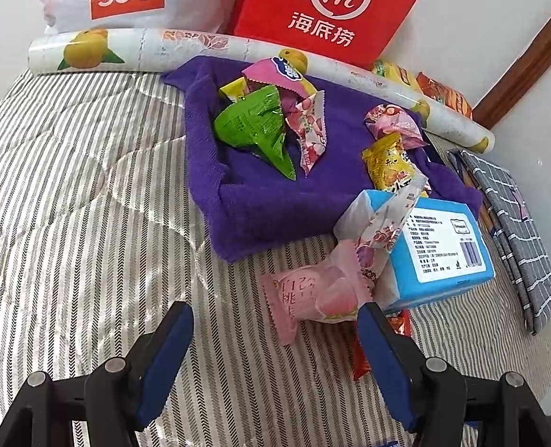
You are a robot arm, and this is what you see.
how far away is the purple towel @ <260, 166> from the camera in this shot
Maybe 26.2 cm.
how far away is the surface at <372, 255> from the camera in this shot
Maybe 17.9 cm.
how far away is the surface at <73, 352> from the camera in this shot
Maybe 13.4 cm.
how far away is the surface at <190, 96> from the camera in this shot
Maybe 22.9 cm.
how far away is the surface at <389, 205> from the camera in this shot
Maybe 16.9 cm.
